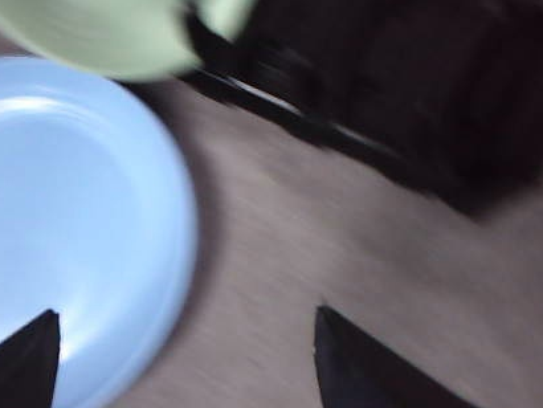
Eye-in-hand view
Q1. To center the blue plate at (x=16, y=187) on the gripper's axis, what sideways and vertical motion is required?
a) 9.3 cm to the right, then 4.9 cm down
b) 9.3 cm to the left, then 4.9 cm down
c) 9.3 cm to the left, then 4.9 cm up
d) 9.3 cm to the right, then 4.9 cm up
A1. b

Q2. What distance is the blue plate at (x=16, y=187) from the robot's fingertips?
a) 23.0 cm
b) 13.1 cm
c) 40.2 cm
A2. a

